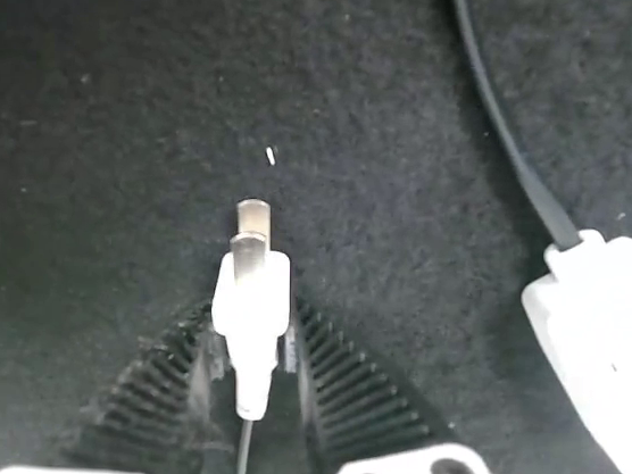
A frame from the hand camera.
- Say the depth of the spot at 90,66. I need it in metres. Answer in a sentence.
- The distance from the camera to the spot at 90,66 is 0.097 metres.
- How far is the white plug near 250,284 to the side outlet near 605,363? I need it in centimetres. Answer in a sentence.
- The real-world distance between the white plug near 250,284 and the side outlet near 605,363 is approximately 7.7 centimetres.
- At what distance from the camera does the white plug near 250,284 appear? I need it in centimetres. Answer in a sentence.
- Looking through the camera, the white plug near 250,284 is about 10.7 centimetres away.
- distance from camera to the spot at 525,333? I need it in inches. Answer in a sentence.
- The distance from the camera to the spot at 525,333 is 5.0 inches.
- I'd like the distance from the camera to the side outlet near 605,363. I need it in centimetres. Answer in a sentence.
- From the lens, the side outlet near 605,363 is about 11.3 centimetres away.
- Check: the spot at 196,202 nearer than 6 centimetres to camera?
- no
